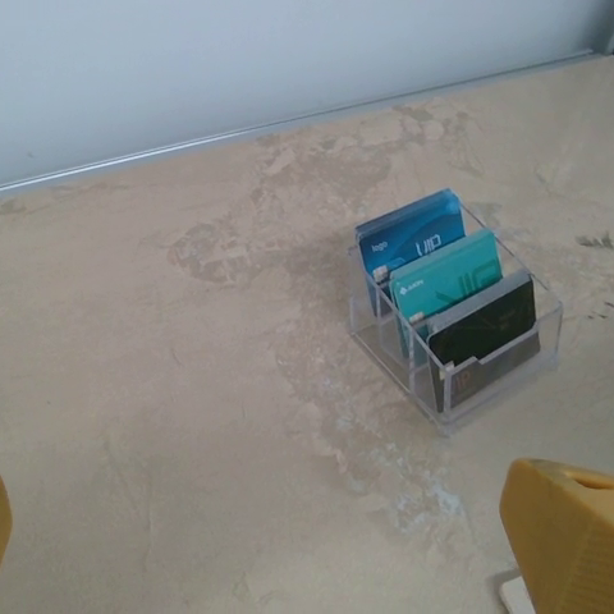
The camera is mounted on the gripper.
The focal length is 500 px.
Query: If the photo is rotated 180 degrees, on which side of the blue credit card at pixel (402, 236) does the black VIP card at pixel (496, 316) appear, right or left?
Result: Left.
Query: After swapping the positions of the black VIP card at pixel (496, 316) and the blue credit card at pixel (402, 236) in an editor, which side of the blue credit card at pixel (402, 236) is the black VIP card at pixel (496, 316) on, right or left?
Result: Left.
